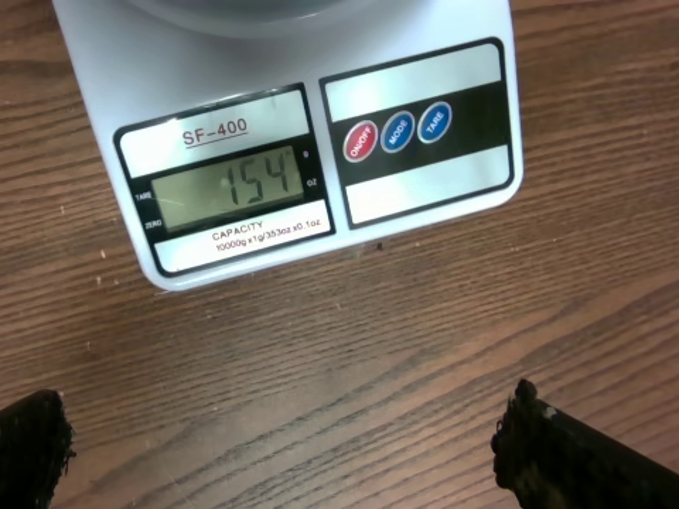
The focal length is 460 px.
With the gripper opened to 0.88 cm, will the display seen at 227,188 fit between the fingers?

no

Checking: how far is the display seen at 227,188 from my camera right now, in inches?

6.5 in

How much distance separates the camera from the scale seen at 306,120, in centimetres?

16.2 cm

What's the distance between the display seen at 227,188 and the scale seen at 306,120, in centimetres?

3.7 cm

